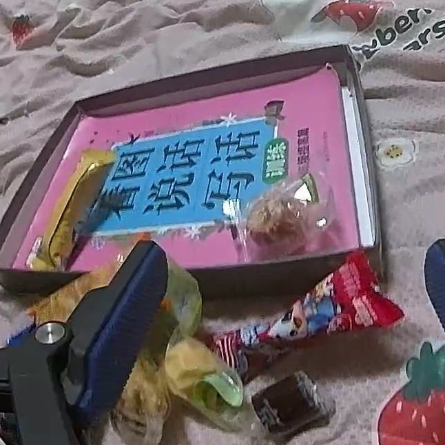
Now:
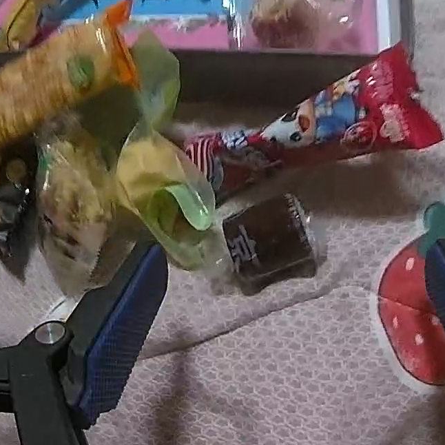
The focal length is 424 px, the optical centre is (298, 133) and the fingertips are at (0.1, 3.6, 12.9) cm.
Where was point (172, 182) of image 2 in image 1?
[209, 372]
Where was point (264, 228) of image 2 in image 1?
[282, 399]
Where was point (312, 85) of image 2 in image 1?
[305, 281]
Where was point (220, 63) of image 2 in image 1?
[230, 274]
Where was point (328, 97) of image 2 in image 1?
[312, 299]
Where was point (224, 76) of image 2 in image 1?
[235, 282]
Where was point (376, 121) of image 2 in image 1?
[350, 313]
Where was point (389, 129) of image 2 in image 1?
[361, 317]
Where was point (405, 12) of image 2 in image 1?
[372, 199]
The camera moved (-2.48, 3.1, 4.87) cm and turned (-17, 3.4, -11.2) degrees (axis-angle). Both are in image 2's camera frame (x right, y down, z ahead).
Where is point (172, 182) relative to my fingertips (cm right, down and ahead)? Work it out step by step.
Match in image 1: (209, 372)
Lens distortion: too large to triangulate
Estimated depth ~ 15.5 cm
Right of the camera ~ -4.8 cm
Down from the camera ~ 1.8 cm
Offset = (right, down, depth) - fingertips = (-4.8, 1.8, 15.5) - (0.1, 3.6, 12.9) = (-4.9, -1.8, 2.6) cm
If I closed now, would that point be between the fingertips? no
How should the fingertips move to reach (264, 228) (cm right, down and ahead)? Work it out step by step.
Match in image 1: (282, 399)
Lens distortion: too large to triangulate
Estimated depth ~ 14.2 cm
Right of the camera = (x - centre x) * depth / focal length = (264 - 298) * 14.2 / 424 = -1.1 cm
Down from the camera = (y - centre y) * depth / focal length = (228 - 133) * 14.2 / 424 = 3.2 cm
Offset = (right, down, depth) - fingertips = (-1.1, 3.2, 14.2) - (0.1, 3.6, 12.9) = (-1.2, -0.4, 1.3) cm
If I closed now, would that point be between the fingertips? maybe
